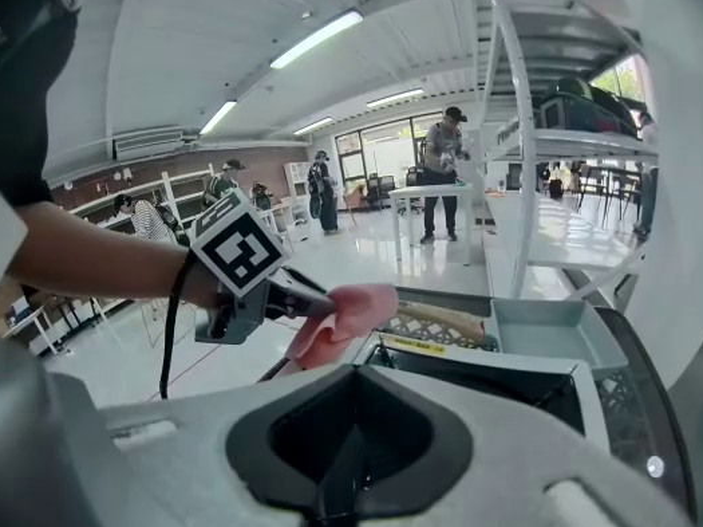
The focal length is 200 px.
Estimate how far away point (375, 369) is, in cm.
9.7
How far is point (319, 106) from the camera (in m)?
3.725
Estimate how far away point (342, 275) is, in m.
2.210
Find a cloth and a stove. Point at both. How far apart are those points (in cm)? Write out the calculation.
Cloth: at (346, 315), depth ≈ 26.9 cm
Stove: at (490, 382), depth ≈ 15.4 cm
Difference in the image plane ≈ 14.8 cm
Depth difference = 26.9 − 15.4 = 11.5 cm
Distance = √(difference in the image plane² + depth difference²) = √(14.8² + 11.5²) = 18.7 cm
